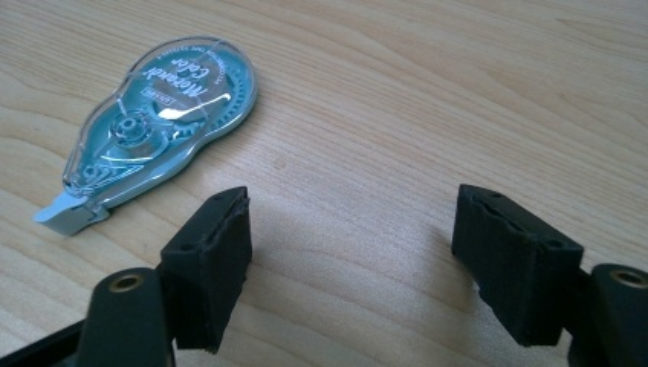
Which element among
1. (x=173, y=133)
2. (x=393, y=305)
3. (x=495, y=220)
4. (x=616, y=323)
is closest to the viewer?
(x=616, y=323)

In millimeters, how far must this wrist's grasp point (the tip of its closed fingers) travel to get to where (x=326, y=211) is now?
8

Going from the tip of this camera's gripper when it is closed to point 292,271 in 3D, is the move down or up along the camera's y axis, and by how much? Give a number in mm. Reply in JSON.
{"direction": "down", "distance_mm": 19}

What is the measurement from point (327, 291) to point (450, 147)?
7.2 cm

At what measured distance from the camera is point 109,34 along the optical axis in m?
0.163

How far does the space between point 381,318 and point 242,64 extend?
0.358 feet

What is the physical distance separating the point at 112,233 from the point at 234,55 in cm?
8.2

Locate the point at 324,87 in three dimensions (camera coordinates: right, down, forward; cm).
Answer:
(0.1, -4.2, 14.4)

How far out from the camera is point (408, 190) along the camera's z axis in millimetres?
118

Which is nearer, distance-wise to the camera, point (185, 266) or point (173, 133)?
point (185, 266)

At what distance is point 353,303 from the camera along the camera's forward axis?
9.8cm

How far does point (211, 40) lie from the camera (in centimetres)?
13.9

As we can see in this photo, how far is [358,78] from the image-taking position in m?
0.147

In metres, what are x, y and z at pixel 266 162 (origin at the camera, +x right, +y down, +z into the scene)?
(-0.021, -0.008, 0.124)

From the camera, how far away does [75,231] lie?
0.349 ft

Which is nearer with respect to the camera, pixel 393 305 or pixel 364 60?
pixel 393 305

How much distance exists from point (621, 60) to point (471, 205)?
139 millimetres

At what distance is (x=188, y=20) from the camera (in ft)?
0.553

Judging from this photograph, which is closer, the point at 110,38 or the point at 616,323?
the point at 616,323

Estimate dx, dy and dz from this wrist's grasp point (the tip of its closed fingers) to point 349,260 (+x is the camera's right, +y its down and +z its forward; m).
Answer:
(-0.001, 0.016, -0.007)

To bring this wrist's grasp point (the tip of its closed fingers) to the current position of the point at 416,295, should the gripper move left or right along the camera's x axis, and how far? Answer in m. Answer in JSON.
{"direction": "right", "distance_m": 0.019}

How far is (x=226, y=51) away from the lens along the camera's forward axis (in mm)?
137

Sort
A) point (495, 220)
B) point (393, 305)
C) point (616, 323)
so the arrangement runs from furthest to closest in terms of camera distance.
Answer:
point (393, 305) > point (495, 220) > point (616, 323)

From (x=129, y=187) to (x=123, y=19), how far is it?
112mm

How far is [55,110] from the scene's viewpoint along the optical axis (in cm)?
13.7

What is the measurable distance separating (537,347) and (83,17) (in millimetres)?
235

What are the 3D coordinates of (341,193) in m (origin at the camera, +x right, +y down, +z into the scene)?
(0.007, 0.003, 0.117)
